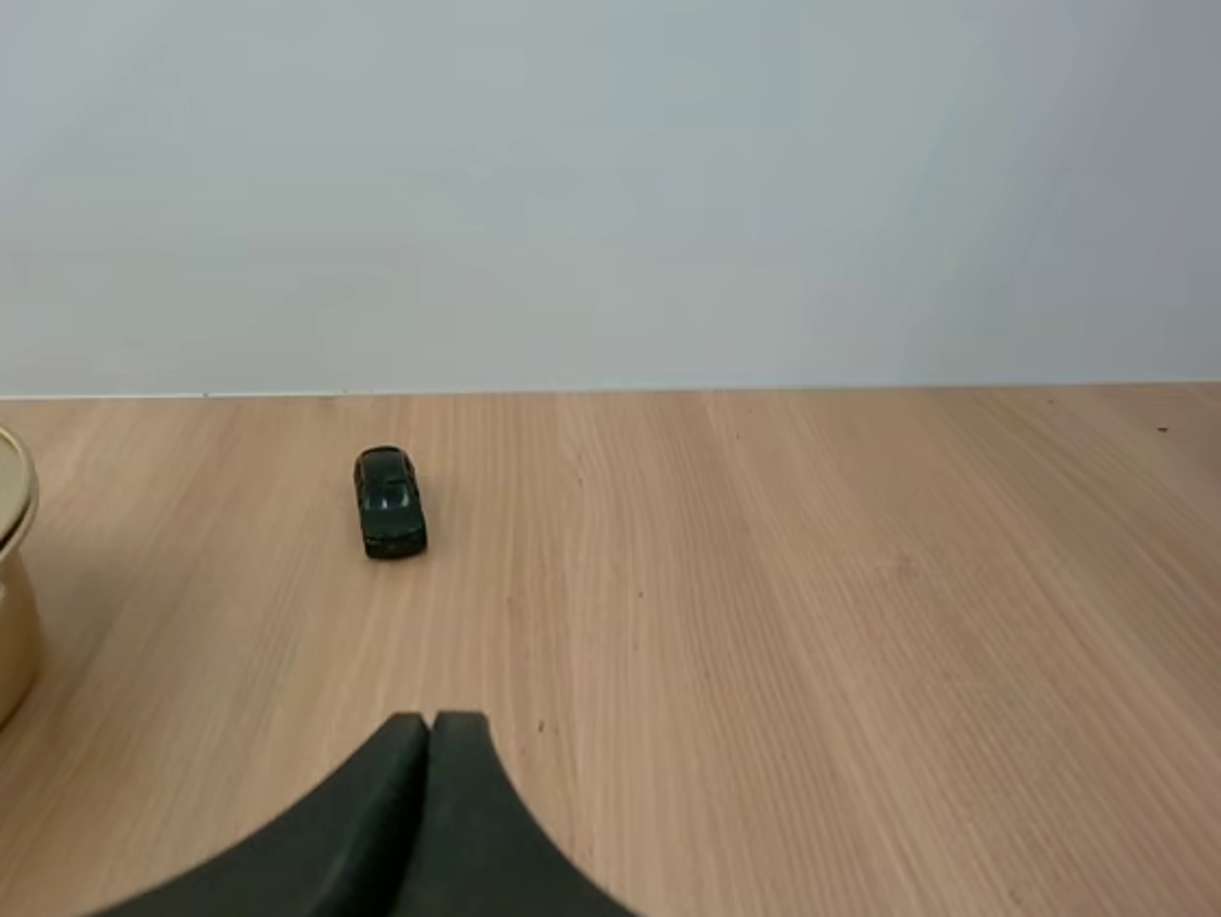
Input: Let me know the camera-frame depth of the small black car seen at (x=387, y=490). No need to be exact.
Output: approx. 37 centimeters
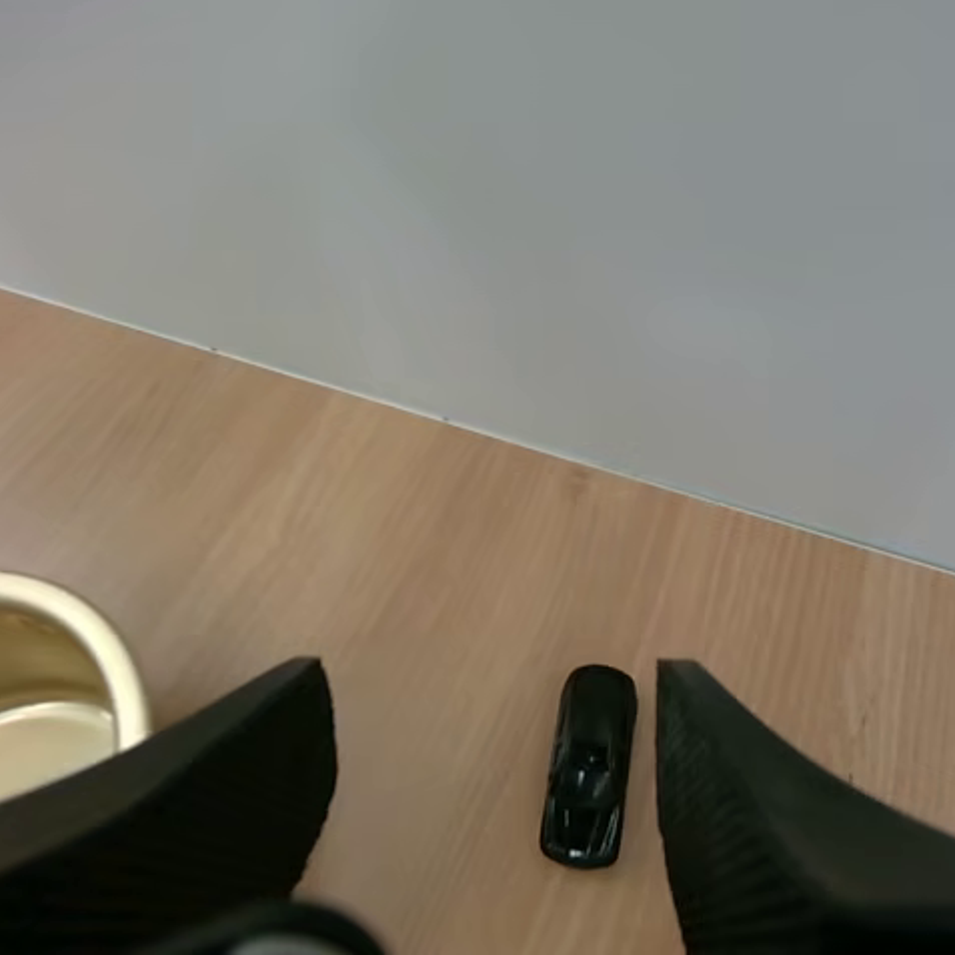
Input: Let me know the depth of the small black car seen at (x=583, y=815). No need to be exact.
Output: approx. 26 centimeters
